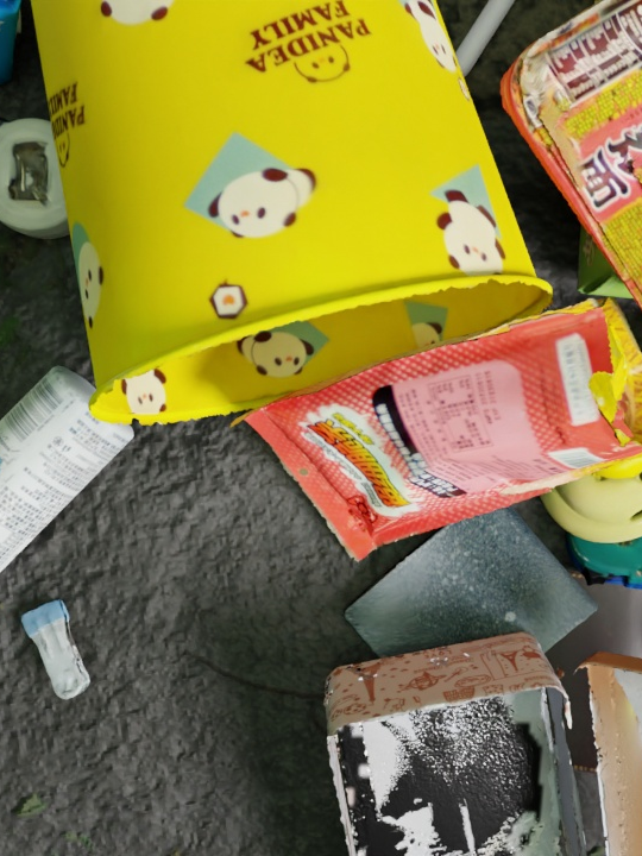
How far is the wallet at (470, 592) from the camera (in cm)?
64.0
